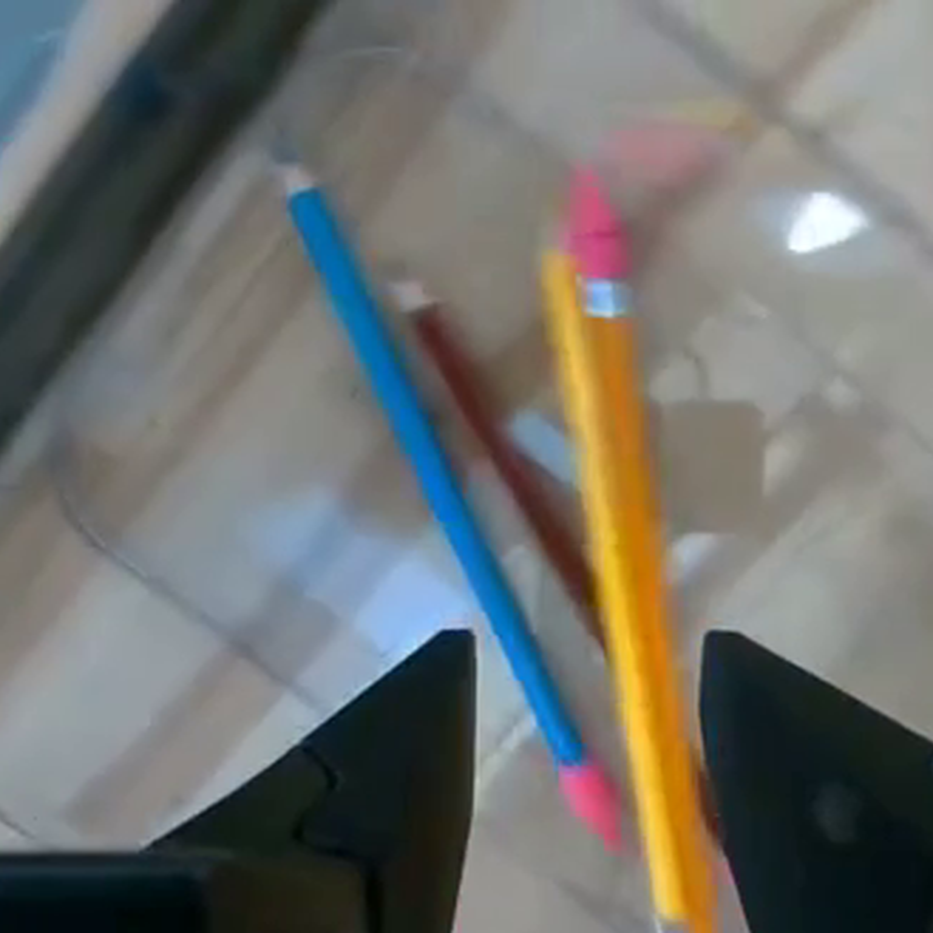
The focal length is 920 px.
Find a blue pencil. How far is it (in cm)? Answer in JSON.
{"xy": [585, 784], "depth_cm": 23.6}
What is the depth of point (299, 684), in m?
0.238
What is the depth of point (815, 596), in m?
0.230
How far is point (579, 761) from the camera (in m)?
0.234
